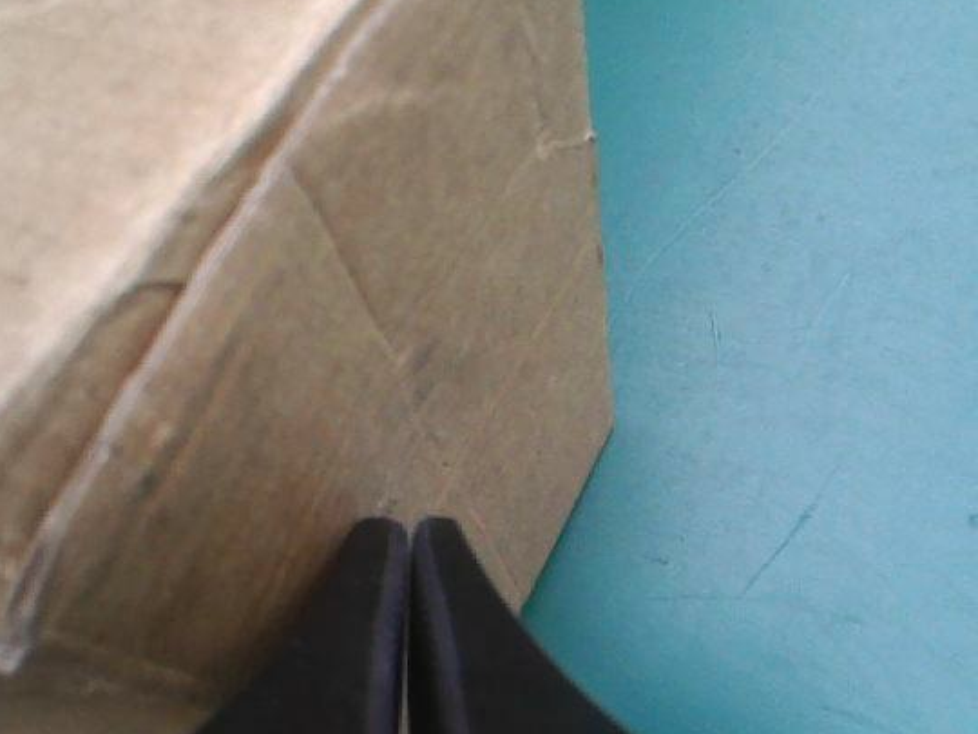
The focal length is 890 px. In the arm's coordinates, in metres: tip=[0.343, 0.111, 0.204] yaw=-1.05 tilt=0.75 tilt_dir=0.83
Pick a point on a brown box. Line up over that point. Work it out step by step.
Brown box: at (210, 258)
Spot straight below the gripper: (529, 629)
Error right in the image ≈ -0.002 m
Error up in the image ≈ 0.022 m
Image right, in the arm's axes = (cos(yaw), sin(yaw)) = (cos(-1.05), sin(-1.05)) = (0.498, -0.867)
Image up, in the arm's axes = (-sin(yaw), cos(yaw)) = (0.867, 0.498)
Move = error right * image right + error up * image up = -0.002 * (0.498, -0.867) + 0.022 * (0.867, 0.498) = (0.018, 0.013) m
New position = tip + move = (0.343, 0.111) + (0.018, 0.013) = (0.361, 0.124) m
Length of the move = sqrt(0.018^2 + 0.013^2) = 0.022 m
Lined up before the move (within 0.02 m)? 0.022 >= 0.02, so no
